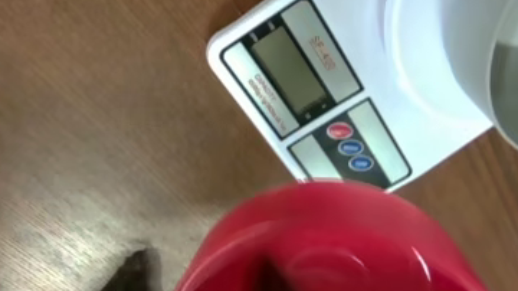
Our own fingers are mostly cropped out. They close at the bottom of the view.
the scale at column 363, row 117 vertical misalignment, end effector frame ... 2.0 in down
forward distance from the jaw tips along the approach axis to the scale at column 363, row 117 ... 6.9 in
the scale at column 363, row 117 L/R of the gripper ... right
